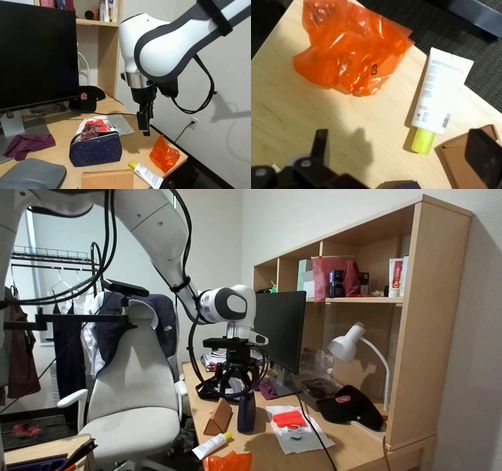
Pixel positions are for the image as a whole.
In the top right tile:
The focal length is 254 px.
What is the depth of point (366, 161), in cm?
33.5
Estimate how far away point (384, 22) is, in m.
0.299
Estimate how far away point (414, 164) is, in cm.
33.0
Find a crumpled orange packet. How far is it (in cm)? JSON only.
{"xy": [353, 47], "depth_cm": 28.5}
